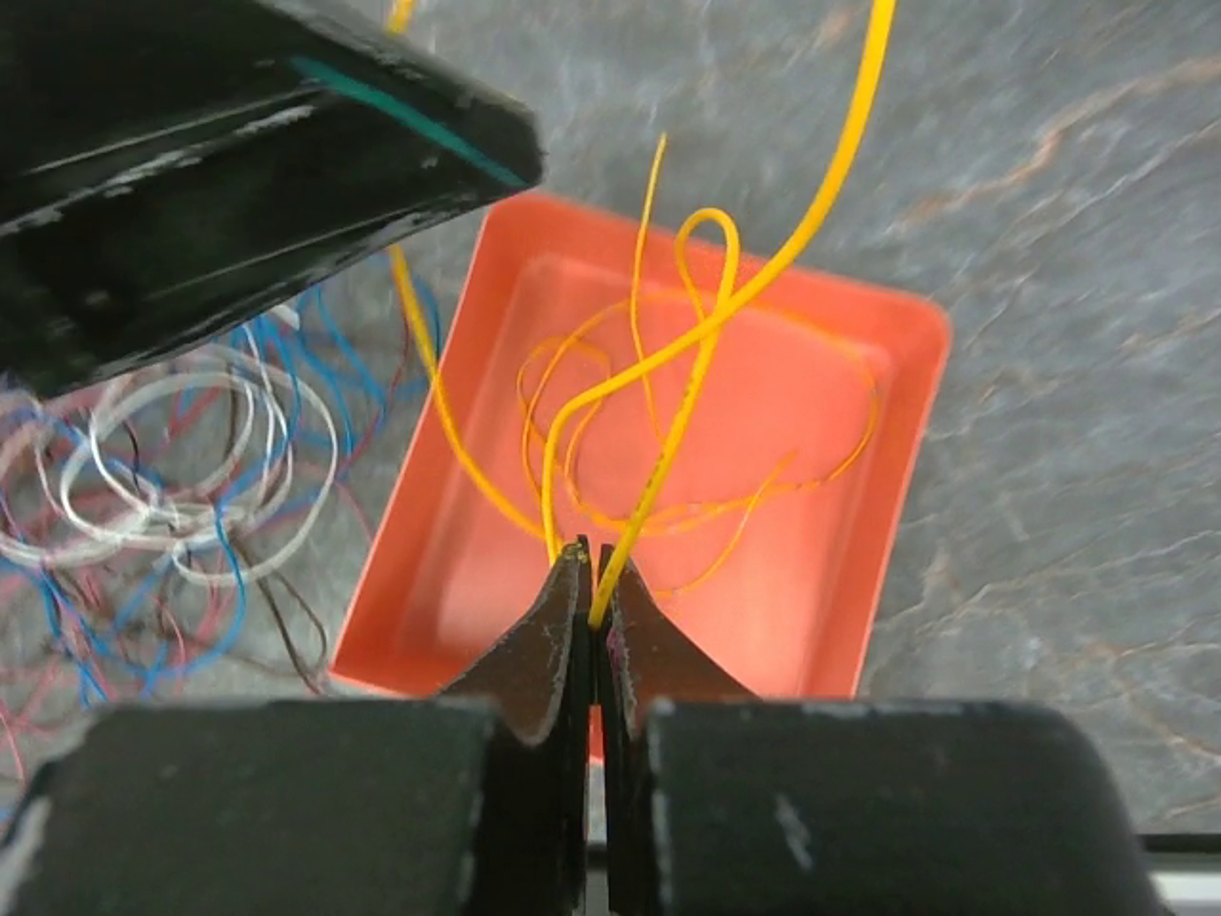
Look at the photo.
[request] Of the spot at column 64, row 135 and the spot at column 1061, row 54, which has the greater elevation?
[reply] The spot at column 64, row 135.
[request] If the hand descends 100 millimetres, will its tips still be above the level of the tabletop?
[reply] Yes.
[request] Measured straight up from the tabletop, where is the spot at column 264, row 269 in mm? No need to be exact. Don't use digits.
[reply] Two hundred twenty-six millimetres.
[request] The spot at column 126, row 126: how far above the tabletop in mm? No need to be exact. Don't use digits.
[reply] Two hundred forty-five millimetres.
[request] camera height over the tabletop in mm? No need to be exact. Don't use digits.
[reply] Three hundred thirty-four millimetres.
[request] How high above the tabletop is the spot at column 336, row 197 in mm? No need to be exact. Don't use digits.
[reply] Two hundred twenty-five millimetres.
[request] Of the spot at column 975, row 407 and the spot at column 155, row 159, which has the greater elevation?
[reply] The spot at column 155, row 159.
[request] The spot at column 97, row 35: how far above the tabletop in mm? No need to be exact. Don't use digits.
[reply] Two hundred fifty-two millimetres.
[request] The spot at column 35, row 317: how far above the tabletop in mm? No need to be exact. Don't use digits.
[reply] Two hundred forty-six millimetres.
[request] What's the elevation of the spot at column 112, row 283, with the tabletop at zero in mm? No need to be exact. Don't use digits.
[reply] Two hundred thirty-seven millimetres.
